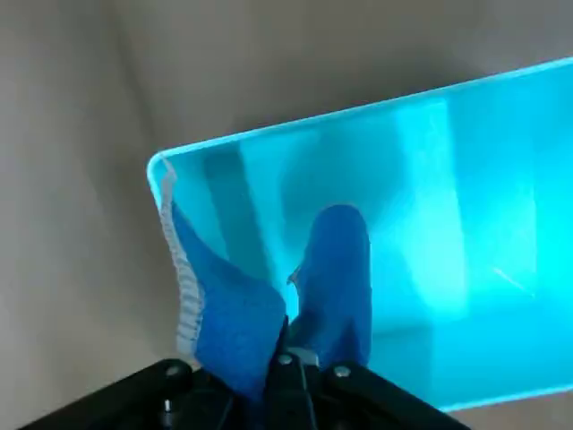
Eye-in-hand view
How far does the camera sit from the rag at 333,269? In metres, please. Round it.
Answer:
I'd estimate 0.18 m.
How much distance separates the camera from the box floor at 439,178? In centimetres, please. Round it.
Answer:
Maybe 32 cm.
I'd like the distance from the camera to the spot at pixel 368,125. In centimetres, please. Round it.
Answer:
It's about 31 cm away.
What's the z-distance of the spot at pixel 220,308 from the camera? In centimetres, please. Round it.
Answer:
About 12 cm.
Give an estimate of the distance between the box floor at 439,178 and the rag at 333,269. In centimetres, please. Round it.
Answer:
About 19 cm.
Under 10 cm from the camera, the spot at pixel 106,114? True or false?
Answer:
false
